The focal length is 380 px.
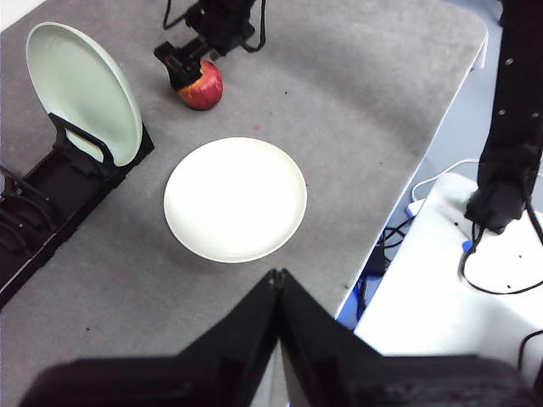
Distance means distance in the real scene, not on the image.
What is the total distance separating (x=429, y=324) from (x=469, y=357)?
1.577 feet

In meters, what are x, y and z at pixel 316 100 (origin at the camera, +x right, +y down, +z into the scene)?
(0.066, -0.176, 0.655)

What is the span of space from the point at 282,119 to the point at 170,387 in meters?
0.607

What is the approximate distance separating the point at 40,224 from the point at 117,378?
55.6 cm

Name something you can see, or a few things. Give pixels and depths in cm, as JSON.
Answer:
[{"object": "yellow plate", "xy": [235, 199], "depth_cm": 55.9}]

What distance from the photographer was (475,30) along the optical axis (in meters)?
0.736

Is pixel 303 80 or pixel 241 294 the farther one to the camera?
pixel 303 80

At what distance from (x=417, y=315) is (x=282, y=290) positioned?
0.439 metres

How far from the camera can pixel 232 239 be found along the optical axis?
53.1cm

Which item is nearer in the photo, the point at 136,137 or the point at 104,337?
the point at 104,337

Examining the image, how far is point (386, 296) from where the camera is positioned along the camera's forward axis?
508 mm

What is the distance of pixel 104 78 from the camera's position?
19.53 inches

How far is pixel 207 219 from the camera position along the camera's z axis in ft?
1.785

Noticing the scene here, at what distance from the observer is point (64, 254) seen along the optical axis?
20.84 inches

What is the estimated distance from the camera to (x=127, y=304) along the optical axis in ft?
1.639

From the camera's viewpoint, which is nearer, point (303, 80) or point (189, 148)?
point (189, 148)

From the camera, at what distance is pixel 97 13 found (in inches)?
29.43

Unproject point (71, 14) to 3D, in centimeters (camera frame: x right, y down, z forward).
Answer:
(-39.8, -36.7, 74.7)
